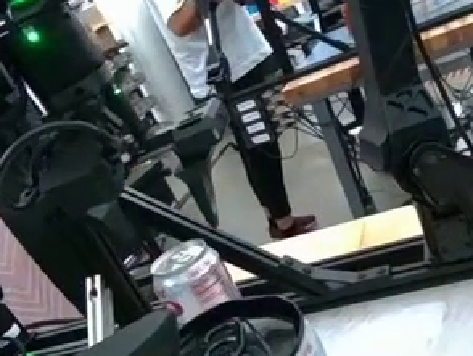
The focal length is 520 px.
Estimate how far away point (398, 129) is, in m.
0.425
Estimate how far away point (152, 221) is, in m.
0.497
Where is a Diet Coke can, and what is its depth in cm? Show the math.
Location: (193, 285)
Edges: (158, 296), (222, 264)
Span in the image = sqrt((222 - 158)^2 + (296 - 264)^2) = 72 px
Physical span ≈ 6.1 cm
Depth = focal length * physical span / span in the image = 520 * 6.1 / 72 = 44.1 cm
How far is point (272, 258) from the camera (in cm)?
51.5
